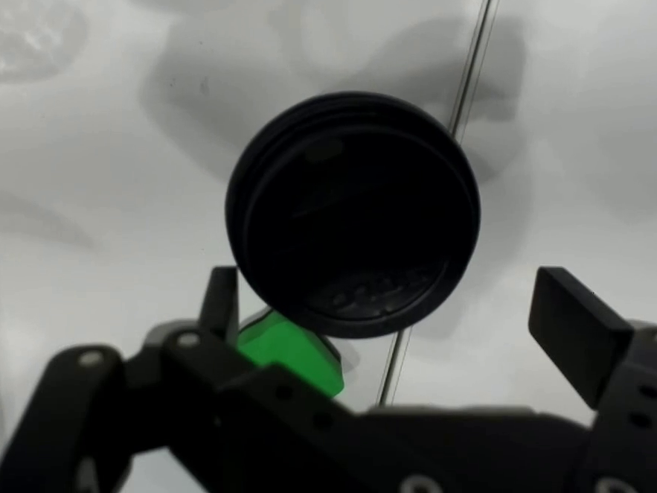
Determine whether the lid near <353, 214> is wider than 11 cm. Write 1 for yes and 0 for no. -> 0
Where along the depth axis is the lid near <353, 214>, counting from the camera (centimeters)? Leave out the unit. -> 16
